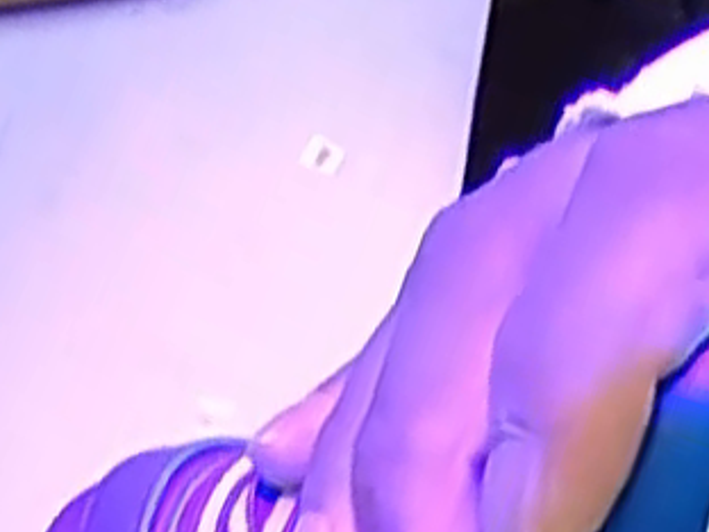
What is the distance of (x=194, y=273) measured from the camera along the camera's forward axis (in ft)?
1.17

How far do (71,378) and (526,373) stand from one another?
202mm

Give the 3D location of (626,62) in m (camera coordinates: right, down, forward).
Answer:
(0.245, -0.185, 1.291)

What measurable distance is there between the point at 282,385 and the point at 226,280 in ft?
0.10

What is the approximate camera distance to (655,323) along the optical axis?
15.6cm

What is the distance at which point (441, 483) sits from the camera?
0.561ft

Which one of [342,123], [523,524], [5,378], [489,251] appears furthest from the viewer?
[342,123]

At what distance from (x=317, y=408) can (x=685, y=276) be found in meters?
0.07

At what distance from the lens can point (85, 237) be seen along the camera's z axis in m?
0.36

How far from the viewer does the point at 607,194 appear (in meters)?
0.16

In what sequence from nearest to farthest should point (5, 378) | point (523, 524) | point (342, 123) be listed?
1. point (523, 524)
2. point (5, 378)
3. point (342, 123)

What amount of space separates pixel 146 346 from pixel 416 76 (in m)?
0.11

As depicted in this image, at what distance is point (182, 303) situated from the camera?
35.3 cm

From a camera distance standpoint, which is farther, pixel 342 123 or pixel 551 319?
pixel 342 123

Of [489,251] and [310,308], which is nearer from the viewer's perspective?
[489,251]

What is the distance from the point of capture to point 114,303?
1.150 feet

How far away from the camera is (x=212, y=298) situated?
0.35 m

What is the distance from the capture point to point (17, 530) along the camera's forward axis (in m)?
0.32

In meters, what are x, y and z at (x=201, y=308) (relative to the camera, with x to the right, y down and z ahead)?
(-0.039, 0.011, 0.354)

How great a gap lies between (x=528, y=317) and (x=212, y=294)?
20.3cm

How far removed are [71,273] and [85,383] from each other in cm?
3.0

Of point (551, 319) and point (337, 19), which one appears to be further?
point (337, 19)

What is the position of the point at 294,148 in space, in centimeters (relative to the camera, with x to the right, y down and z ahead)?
(-1.6, -3.1, 37.6)
